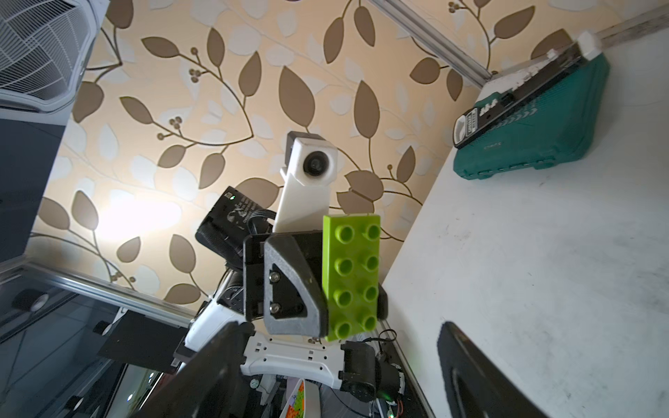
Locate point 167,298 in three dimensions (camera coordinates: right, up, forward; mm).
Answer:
(-559, -282, 752)

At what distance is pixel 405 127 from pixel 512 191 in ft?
1.261

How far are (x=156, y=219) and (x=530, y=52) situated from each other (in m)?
1.096

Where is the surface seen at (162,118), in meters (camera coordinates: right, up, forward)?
(-0.490, 0.221, 0.643)

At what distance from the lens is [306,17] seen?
64.6 cm

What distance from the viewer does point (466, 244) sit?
504mm

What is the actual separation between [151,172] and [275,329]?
2.346 ft

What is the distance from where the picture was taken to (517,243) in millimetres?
402

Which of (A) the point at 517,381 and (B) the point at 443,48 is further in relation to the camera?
(B) the point at 443,48

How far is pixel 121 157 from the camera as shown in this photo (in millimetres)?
648

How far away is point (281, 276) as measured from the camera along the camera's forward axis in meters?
0.184

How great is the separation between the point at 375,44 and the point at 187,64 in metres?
0.524

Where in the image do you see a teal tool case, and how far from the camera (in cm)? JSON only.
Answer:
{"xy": [535, 126], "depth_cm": 41.2}

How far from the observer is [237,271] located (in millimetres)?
280

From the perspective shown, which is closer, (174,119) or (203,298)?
(174,119)

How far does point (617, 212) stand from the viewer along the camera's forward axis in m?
0.301

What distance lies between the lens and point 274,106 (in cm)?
67.9

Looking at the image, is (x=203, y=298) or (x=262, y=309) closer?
(x=262, y=309)
